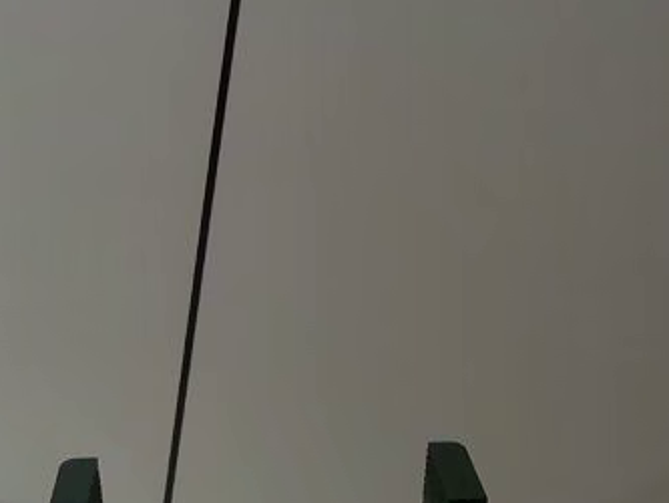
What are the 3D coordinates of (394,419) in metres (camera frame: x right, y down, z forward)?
(0.028, 0.082, 0.393)

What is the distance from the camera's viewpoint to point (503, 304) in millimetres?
368

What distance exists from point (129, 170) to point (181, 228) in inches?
1.43

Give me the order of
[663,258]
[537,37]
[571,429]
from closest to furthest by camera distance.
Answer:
[537,37] < [663,258] < [571,429]

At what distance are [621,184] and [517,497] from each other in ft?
0.54

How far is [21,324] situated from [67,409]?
0.05 meters

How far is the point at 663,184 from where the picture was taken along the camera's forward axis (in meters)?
0.34

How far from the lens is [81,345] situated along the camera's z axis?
391 millimetres

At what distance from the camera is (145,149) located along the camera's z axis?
1.161 feet

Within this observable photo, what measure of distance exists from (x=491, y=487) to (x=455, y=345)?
0.265 feet

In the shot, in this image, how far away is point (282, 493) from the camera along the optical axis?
16.31 inches

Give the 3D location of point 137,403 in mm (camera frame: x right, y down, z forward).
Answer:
(-102, 79, 401)

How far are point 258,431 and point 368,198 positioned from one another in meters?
0.14

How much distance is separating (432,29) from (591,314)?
14.5 centimetres

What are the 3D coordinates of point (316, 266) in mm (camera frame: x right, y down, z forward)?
(-9, 7, 368)

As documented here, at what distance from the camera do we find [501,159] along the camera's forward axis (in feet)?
1.13

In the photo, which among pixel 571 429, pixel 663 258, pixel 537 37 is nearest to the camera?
pixel 537 37

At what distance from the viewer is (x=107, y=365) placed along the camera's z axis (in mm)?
395

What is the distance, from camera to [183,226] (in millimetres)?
366

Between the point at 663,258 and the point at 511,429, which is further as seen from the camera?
the point at 511,429

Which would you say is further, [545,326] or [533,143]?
[545,326]

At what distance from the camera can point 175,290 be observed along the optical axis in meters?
0.38
